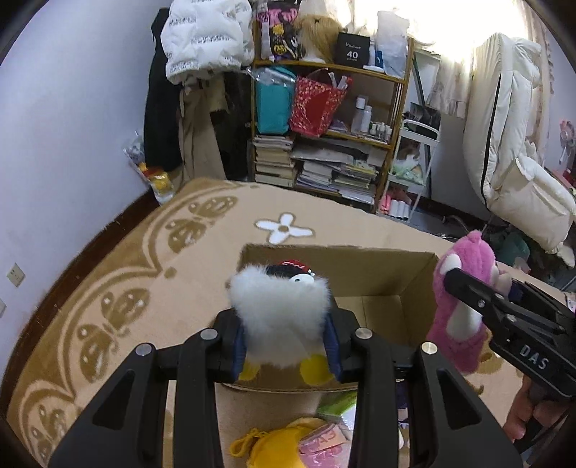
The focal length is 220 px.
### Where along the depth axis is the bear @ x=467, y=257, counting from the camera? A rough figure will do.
approx. 123 mm

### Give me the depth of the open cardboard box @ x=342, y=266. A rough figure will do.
approx. 258 mm

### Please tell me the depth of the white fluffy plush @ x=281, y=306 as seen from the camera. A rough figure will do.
approx. 88 mm

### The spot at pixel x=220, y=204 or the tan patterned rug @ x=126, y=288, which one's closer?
the tan patterned rug @ x=126, y=288

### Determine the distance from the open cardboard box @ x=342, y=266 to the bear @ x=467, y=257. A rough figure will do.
approx. 152 mm

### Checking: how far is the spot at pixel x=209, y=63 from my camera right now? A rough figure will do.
approx. 549 mm

